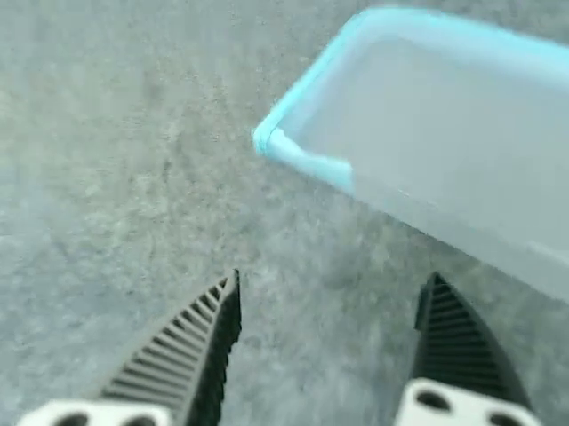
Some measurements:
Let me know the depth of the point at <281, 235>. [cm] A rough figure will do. Looks like 22 centimeters.
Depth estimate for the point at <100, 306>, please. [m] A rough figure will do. Somewhere near 0.22 meters.
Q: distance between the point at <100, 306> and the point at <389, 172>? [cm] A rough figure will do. About 18 centimeters apart.
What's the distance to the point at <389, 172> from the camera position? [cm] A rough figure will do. 22 centimeters from the camera.
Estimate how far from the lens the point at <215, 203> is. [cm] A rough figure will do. Its depth is about 23 centimeters.
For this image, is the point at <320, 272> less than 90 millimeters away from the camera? no
